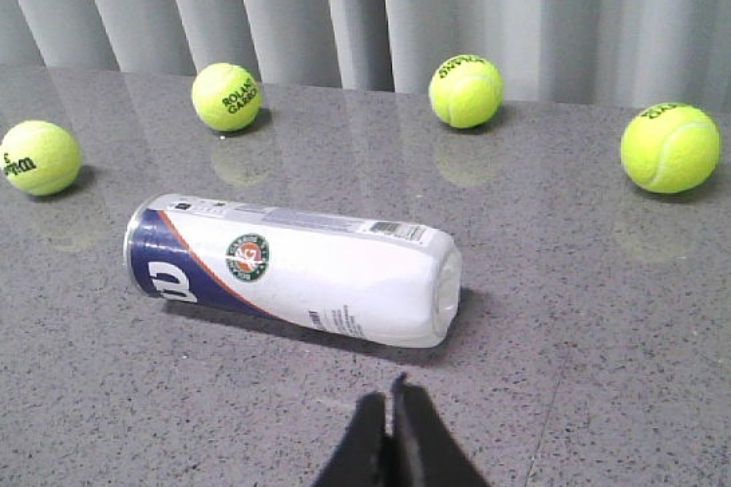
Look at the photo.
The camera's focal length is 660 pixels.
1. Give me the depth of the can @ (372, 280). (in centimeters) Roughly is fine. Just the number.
36
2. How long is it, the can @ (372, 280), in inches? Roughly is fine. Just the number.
8
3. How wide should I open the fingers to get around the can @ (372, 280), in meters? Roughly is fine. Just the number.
0.07
